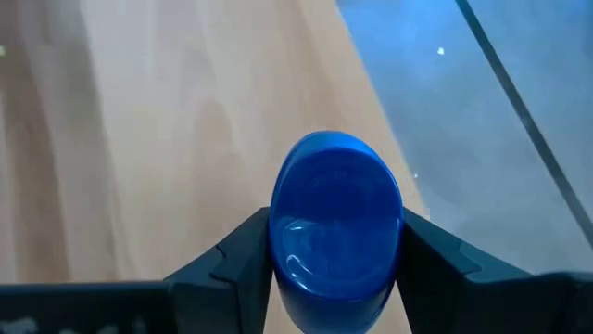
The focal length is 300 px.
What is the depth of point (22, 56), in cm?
35.6
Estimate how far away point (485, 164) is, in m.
1.43
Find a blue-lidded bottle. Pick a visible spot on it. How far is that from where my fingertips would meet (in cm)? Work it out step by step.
Where the fingertips would meet: pixel (331, 218), depth ≈ 10.9 cm
Blue-lidded bottle: pixel (336, 210), depth ≈ 8.3 cm
Forward = object depth − fingertip depth = 8.3 − 10.9 = -2.6 cm
Right of the fingertips ≈ -0.1 cm
Down from the fingertips ≈ -0.7 cm
Straight-line distance = √(forward² + right² + down²) = √((-2.6)² + (-0.1)² + (-0.7)²) = 2.7 cm
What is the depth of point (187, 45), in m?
0.23
